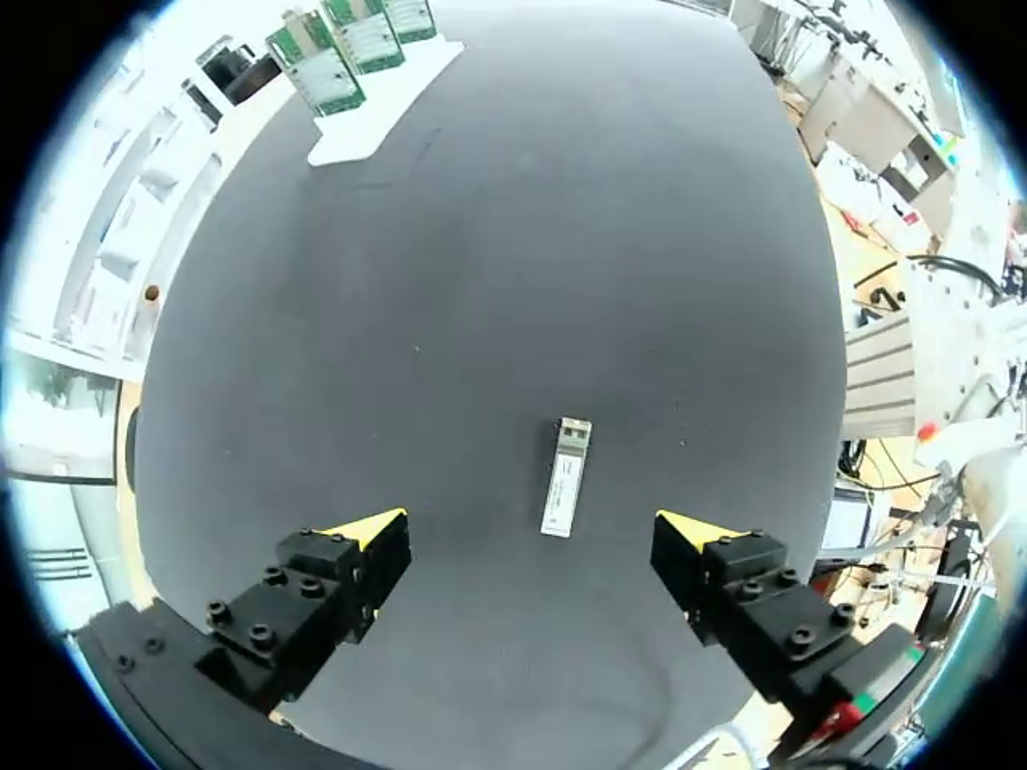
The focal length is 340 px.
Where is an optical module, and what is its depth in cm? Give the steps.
Position in the image: (564, 475)
Opposite edges: (555, 537), (577, 418)
Size in the image = sqrt((577 - 555)**2 + (537 - 418)**2) = 121 px
True size ~ 5.8 cm
Depth = focal length * true size / size in the image = 340 * 5.8 / 121 = 16.3 cm
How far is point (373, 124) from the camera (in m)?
0.21
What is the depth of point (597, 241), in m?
0.18
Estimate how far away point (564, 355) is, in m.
0.17
